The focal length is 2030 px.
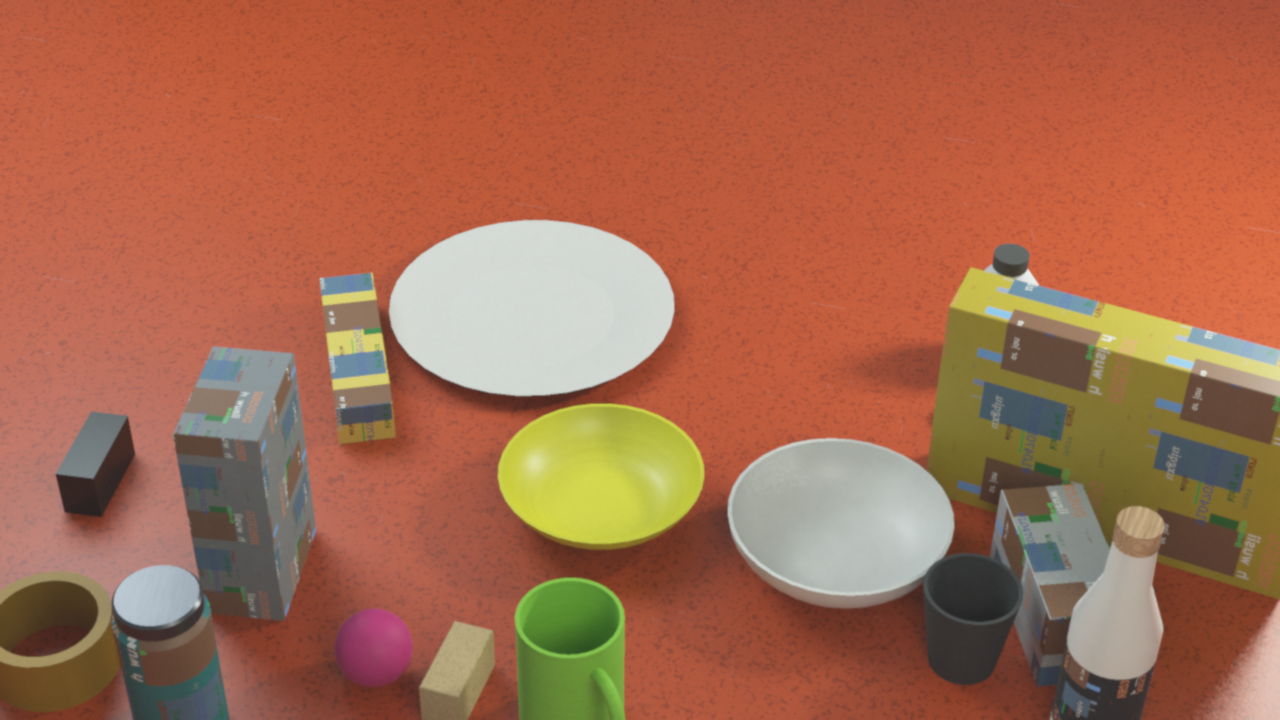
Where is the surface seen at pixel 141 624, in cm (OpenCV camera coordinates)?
(-33.1, 17.6, 134.7)

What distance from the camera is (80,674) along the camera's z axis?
4.782 ft

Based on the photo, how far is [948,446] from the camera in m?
1.62

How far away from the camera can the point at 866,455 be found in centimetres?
163.2

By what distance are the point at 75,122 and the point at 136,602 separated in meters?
0.85

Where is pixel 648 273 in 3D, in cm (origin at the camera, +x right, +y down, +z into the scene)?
(0.8, -7.9, 185.7)

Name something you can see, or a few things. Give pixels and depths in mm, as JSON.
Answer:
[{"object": "cup", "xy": [968, 600], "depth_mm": 1513}, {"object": "jar", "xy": [168, 646], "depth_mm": 1357}]

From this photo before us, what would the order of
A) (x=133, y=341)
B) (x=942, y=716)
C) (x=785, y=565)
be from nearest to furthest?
(x=942, y=716) → (x=785, y=565) → (x=133, y=341)

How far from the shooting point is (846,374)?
1771 mm

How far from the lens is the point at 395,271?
187.9 centimetres

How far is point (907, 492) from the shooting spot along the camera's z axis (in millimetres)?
1617

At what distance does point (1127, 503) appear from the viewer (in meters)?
1.57

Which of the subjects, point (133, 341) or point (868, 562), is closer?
point (868, 562)

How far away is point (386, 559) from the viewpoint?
1.59 meters

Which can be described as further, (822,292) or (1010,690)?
(822,292)

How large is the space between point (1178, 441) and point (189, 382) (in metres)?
0.83

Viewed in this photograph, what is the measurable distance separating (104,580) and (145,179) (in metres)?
0.55

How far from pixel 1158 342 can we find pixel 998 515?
18.2cm
